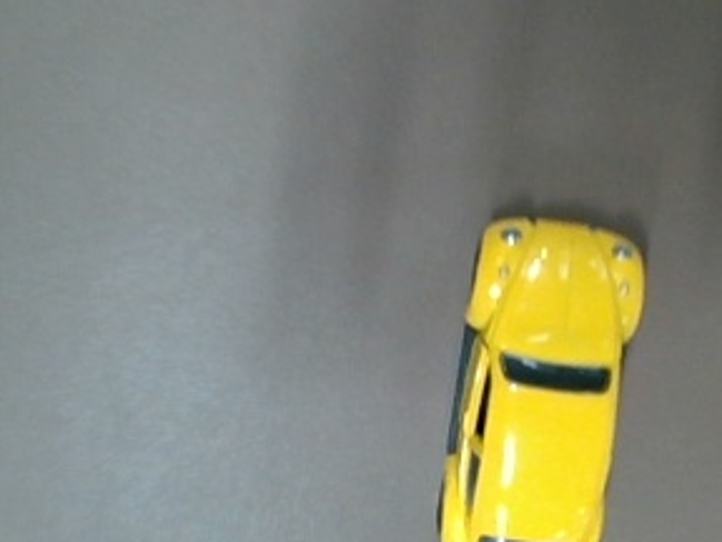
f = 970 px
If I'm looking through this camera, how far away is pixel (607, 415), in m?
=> 0.251m
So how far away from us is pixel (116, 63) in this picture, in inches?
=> 10.9in
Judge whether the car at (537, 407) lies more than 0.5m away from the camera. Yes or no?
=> No
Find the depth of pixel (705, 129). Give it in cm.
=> 27.0cm
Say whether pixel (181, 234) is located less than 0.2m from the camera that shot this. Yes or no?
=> No
